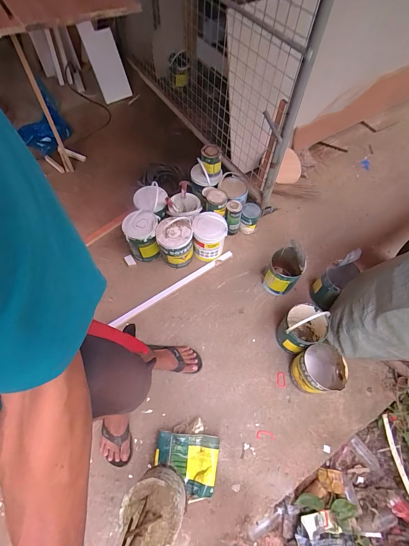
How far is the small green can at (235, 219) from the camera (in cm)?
147.8
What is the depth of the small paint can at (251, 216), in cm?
152.1
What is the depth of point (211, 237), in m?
1.326
